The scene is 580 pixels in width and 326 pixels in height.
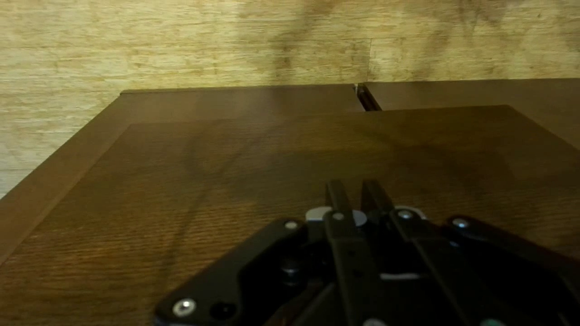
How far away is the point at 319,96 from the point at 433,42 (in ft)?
1.298

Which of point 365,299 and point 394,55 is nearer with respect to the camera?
point 365,299

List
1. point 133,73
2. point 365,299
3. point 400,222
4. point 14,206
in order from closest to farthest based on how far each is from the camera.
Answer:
point 365,299, point 400,222, point 14,206, point 133,73

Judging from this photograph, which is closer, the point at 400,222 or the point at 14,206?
the point at 400,222

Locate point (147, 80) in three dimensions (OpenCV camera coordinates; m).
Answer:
(-0.448, -0.262, 1.030)

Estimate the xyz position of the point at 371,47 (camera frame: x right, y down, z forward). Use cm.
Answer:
(24.3, -35.6, 100.8)

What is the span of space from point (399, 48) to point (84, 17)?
0.914 m

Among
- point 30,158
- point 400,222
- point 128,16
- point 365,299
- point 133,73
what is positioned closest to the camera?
point 365,299

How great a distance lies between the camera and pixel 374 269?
9.1 cm

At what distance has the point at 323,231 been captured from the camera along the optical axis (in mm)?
122

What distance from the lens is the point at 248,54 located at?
1.002 metres

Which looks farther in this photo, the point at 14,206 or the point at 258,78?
the point at 258,78

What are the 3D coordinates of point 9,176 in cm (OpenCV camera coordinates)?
(-101.4, 4.2, 119.5)

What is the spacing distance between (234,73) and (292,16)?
0.239 metres

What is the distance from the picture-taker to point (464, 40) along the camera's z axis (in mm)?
1009

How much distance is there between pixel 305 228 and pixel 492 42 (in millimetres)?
1150

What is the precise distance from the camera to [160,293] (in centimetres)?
13.4

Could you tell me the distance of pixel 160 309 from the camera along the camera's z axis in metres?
0.082

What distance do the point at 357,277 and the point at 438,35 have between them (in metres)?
1.087

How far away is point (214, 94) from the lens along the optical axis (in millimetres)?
992

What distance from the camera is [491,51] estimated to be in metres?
1.028

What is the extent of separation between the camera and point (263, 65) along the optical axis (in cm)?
102.2

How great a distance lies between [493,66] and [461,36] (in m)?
0.157
